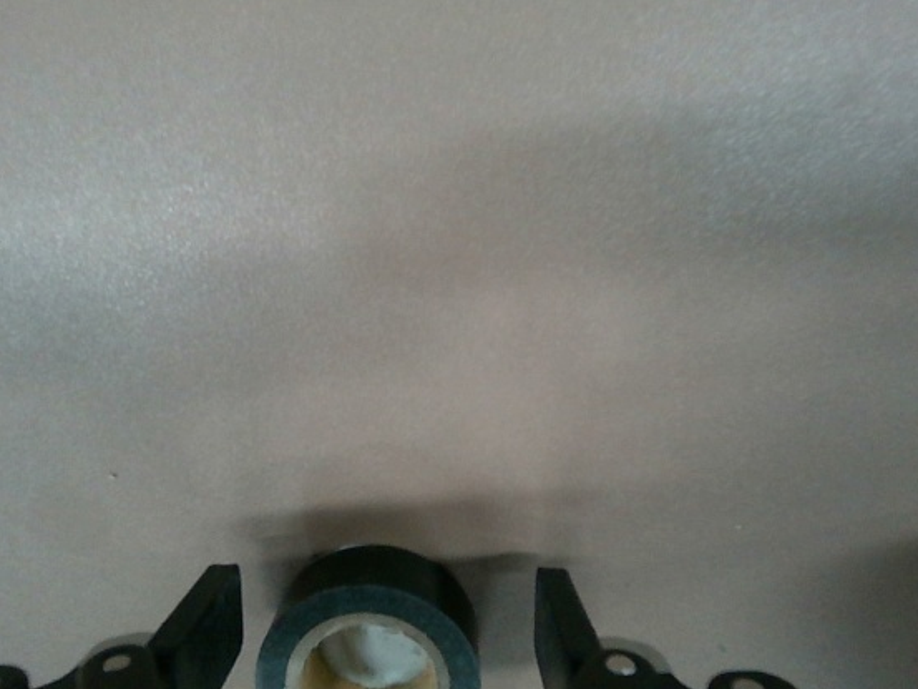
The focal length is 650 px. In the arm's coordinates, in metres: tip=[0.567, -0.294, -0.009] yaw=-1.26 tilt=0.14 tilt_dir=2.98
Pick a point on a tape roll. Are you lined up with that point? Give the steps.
Tape roll: at (367, 669)
Where the gripper would land: (386, 620)
Offset right in the image ≈ -0.005 m
Offset up in the image ≈ -0.008 m
Image right, in the arm's axes = (cos(yaw), sin(yaw)) = (cos(-1.26), sin(-1.26)) = (0.306, -0.952)
Image up, in the arm's axes = (-sin(yaw), cos(yaw)) = (0.952, 0.306)
Move = offset right * image right + offset up * image up = -0.005 * (0.306, -0.952) + (-0.008) * (0.952, 0.306) = (-0.009, 0.002) m
Target = tip + move = (0.567, -0.294) + (-0.009, 0.002) = (0.558, -0.292) m
Distance to move = sqrt((-0.009)^2 + 0.002^2) = 0.009 m
Lined up (within 0.02 m)? 0.009 < 0.02, so yes
